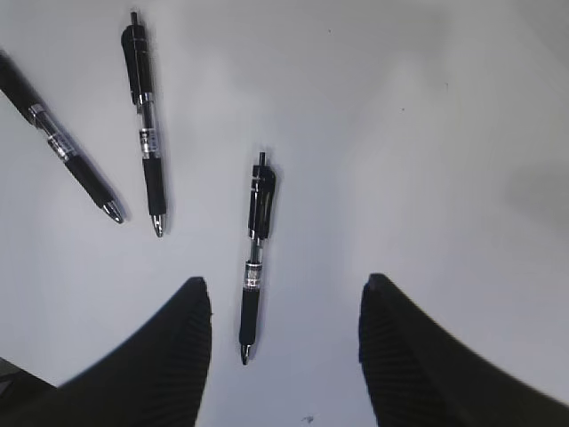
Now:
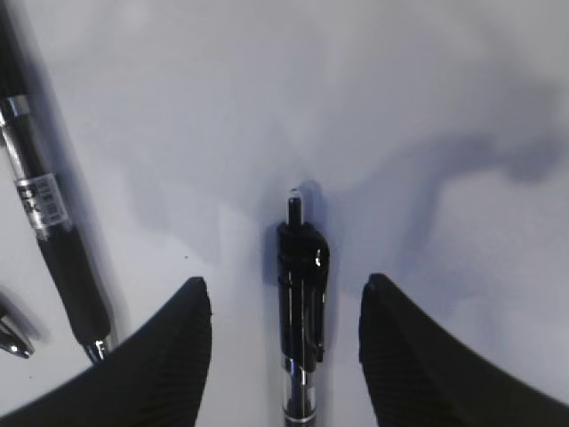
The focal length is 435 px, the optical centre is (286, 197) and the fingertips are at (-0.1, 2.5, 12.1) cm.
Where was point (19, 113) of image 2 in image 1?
[148, 99]
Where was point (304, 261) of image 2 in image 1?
[264, 178]
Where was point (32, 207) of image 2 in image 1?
[145, 141]
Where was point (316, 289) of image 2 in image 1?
[270, 193]
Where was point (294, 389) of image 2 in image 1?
[253, 247]
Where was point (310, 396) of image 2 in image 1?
[260, 253]
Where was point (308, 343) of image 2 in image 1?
[262, 221]
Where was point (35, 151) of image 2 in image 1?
[150, 117]
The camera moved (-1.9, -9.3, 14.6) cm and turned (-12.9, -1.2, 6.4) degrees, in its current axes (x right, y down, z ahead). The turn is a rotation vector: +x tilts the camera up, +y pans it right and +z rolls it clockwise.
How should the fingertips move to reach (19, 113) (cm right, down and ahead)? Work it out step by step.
Same point in image 1: (148, 99)
Lens distortion: small
Corrected for the turn = (148, 99) rotated by (12.9, 1.2, -6.4) degrees = (131, 7)
Disparity in x = 131 - 19 = 112 px
Pixels from centre = 131 - 286 = -155 px
Depth = (focal length * move right - pixels from centre * move ahead) / disparity = (435 * (-1.9) - (-155) * 14.6) / 112 = (-826.5 - (-2263)) / 112 = 1436.5 / 112 = 12.8 cm
Right of the camera = (x - centre x) * depth / focal length = (19 - 286) * 12.8 / 435 = -7.9 cm
Down from the camera = (y - centre y) * depth / focal length = (113 - 197) * 12.8 / 435 = -2.5 cm
Offset = (right, down, depth) - fingertips = (-7.9, -2.5, 12.8) - (-0.1, 2.5, 12.1) = (-7.8, -5.0, 0.7) cm
Is that point where the fingertips would close? no
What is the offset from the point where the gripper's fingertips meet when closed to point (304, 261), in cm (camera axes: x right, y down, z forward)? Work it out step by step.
Same point in image 1: (264, 178)
Lens distortion: small
Corrected for the turn = (264, 178) rotated by (12.9, 1.2, -6.4) degrees = (265, 80)
Disparity in y = 80 - 261 = -181 px
Pixels from centre = 80 - 197 = -117 px
Depth = (focal length * move down - pixels from centre * move ahead) / disparity = (435 * (-9.3) - (-117) * 14.6) / (-181) = (-4045.5 - (-1708.2)) / (-181) = -2337.3 / (-181) = 12.9 cm
Right of the camera = (x - centre x) * depth / focal length = (304 - 286) * 12.9 / 435 = 0.5 cm
Down from the camera = (y - centre y) * depth / focal length = (261 - 197) * 12.9 / 435 = 1.9 cm
Offset = (right, down, depth) - fingertips = (0.5, 1.9, 12.9) - (-0.1, 2.5, 12.1) = (0.6, -0.6, 0.8) cm
Is that point where the fingertips would close? maybe
